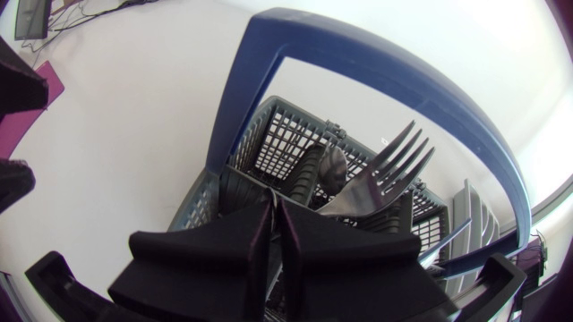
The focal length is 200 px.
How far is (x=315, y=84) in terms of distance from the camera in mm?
398

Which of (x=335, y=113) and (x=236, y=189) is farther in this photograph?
(x=335, y=113)

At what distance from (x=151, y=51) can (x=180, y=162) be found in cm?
27.3

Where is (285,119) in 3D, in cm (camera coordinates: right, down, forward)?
(0.6, -2.7, 17.3)

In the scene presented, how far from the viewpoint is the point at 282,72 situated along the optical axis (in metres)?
0.385

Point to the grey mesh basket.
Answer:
[269,143]

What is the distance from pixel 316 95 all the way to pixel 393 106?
0.247 metres

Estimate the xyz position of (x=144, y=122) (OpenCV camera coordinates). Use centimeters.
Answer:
(-18.5, -3.9, 23.7)

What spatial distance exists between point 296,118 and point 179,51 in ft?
1.073

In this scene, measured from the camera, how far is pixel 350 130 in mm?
352

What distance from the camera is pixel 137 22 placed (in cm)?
37.2

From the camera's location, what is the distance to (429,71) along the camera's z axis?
0.037 m

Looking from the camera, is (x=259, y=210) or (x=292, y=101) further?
(x=292, y=101)

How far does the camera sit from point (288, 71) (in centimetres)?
39.6

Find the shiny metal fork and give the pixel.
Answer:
[380,175]

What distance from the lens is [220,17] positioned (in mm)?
469

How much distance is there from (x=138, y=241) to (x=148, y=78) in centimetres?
33.8

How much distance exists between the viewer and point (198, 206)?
103 mm

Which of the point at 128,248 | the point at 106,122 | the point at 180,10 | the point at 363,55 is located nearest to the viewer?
the point at 363,55
